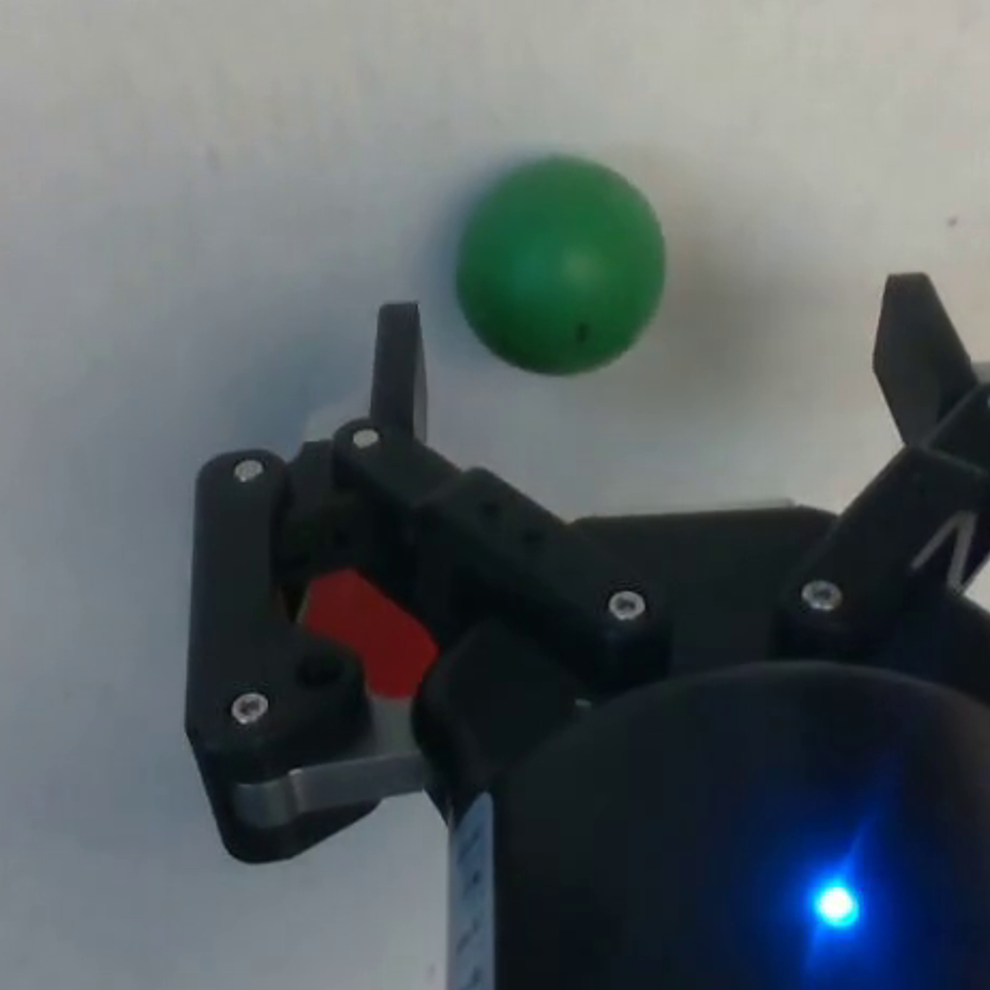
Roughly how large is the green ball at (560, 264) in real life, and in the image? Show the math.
Physical size ≈ 4.5 cm
Edges: (560, 155), (560, 373)
Size in pixels = 373 − 155 = 218 px
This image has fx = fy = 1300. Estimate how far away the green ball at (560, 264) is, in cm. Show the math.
Distance from the camera = focal length × physical size ÷ size in pixels = 1300 × 4.5 ÷ 218 = 26.8 cm
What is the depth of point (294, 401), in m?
0.317
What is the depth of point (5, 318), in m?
0.302
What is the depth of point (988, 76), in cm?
26.9
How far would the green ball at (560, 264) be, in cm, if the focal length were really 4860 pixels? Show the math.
Distance from the camera = focal length × physical size ÷ size in pixels = 4860 × 4.5 ÷ 218 = 100.3 cm
